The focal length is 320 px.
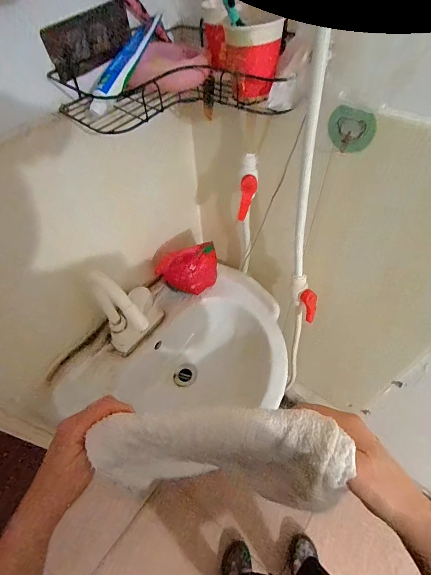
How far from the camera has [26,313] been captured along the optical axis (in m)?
0.578

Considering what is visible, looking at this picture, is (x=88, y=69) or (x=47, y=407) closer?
(x=88, y=69)

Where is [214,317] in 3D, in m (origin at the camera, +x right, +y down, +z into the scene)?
(-0.004, 0.079, 0.842)

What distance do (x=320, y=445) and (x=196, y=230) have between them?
0.620m

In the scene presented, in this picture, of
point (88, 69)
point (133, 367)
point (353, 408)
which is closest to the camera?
point (88, 69)

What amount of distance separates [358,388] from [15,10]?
3.503ft

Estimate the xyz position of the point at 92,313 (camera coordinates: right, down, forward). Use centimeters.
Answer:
(-25.6, 5.4, 66.4)

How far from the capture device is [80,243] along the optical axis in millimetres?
599

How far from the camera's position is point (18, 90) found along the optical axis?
0.380 metres

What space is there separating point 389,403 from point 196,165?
0.745 m

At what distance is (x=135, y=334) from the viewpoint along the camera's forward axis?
0.713 metres

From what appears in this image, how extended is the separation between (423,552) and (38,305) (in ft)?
2.050

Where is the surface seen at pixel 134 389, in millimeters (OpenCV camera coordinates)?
(-193, 243, 762)

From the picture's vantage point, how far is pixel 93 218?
0.593m

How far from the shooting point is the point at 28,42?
1.228 ft

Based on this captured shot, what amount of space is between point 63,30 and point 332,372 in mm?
1022

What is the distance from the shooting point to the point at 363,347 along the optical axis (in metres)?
0.935

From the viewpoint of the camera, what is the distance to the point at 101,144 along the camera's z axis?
0.519 metres

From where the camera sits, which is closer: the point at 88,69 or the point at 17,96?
the point at 17,96

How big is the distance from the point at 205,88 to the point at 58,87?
196 mm

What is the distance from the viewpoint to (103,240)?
2.112 ft

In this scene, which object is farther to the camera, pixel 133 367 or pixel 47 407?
pixel 133 367

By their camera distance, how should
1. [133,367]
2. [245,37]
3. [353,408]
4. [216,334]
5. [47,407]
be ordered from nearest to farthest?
1. [245,37]
2. [47,407]
3. [133,367]
4. [216,334]
5. [353,408]
